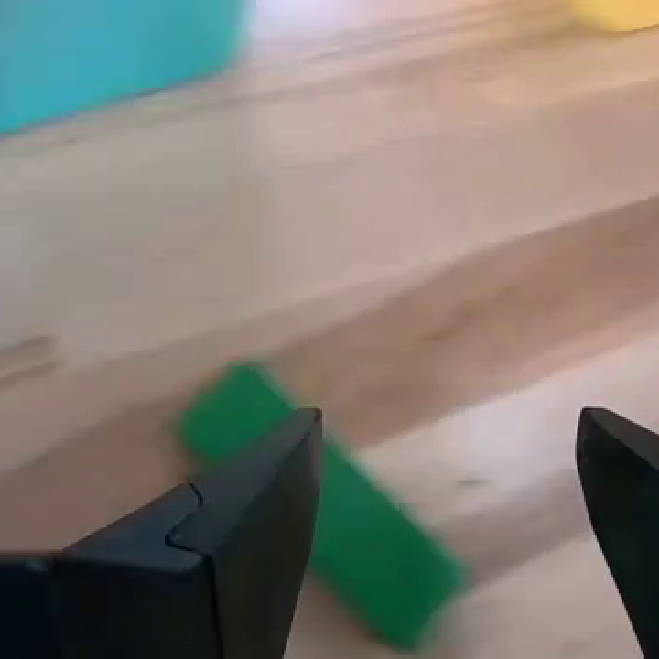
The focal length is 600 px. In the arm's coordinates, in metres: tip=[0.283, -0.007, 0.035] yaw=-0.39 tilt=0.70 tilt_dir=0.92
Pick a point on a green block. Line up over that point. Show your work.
Green block: pixel (335, 513)
Going straight down, the gripper lands at: (397, 470)
Error right in the image ≈ -0.017 m
Error up in the image ≈ -0.011 m
Image right, in the arm's axes = (cos(yaw), sin(yaw)) = (cos(-0.39), sin(-0.39)) = (0.925, -0.380)
Image up, in the arm's axes = (-sin(yaw), cos(yaw)) = (0.380, 0.925)
Move = error right × image right + error up × image up = -0.017 × (0.925, -0.380) + (-0.011) × (0.380, 0.925) = (-0.020, -0.004) m
Goal = tip + move = (0.283, -0.007) + (-0.020, -0.004) = (0.263, -0.011) m
Distance to move = √((-0.020)² + (-0.004)²) = 0.02040 m
Already lined up (within 0.02 m)? 0.02040 ≥ 0.02, so no
